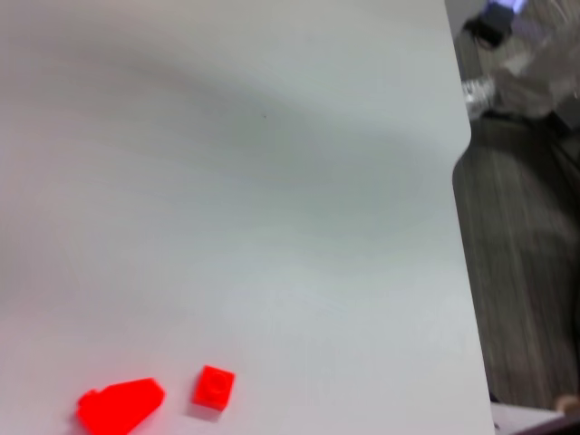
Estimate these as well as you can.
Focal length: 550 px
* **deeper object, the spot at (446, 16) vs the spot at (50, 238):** the spot at (446, 16)
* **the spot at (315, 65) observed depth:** 41.6 cm
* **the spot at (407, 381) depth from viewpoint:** 29.1 cm
